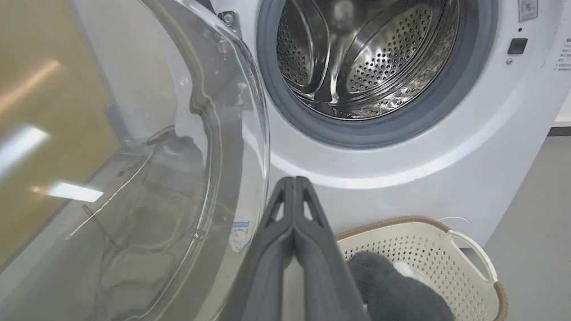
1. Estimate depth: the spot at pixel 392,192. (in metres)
0.521 m, roughly.
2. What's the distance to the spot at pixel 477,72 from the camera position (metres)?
Roughly 0.397 m from the viewpoint.
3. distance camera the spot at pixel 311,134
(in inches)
About 19.1 in.
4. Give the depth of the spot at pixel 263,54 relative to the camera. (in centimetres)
Roughly 40.7 cm from the viewpoint.
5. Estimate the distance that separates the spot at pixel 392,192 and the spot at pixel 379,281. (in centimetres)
Around 16.8 cm, point to point.
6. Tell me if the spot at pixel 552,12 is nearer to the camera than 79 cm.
Yes.
